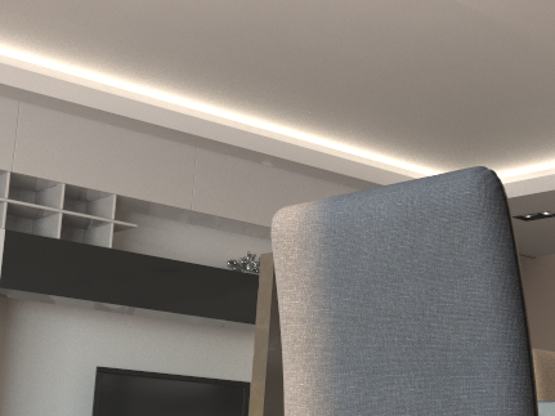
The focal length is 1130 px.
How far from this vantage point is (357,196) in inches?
48.3

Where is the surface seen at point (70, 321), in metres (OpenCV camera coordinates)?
(-1.23, 0.68, 6.88)

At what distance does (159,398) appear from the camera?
700 cm

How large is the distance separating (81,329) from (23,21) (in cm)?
198

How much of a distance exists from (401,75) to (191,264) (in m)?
1.82

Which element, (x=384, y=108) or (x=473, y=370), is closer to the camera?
(x=473, y=370)

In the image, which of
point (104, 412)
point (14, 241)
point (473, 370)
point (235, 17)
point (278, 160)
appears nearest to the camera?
point (473, 370)

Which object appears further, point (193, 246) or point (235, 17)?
point (193, 246)

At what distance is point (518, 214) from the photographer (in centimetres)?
825

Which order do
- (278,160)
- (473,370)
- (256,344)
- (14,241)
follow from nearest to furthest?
(473,370)
(256,344)
(14,241)
(278,160)

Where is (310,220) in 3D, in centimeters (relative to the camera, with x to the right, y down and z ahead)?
(4, 1, 128)

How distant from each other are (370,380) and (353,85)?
5184mm

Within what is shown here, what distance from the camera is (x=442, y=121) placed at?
6.81m

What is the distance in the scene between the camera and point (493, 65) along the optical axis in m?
5.79

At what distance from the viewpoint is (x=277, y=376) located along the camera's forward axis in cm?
338

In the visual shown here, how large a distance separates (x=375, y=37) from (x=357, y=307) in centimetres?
447

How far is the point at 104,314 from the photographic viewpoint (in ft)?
23.0

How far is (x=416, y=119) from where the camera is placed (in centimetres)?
681

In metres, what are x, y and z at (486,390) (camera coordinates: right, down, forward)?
(0.20, 0.18, 1.07)

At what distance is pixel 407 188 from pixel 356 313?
6.1 inches

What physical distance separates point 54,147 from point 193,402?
181 cm

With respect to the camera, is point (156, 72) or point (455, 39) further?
point (156, 72)

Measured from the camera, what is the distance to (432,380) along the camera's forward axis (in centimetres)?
113
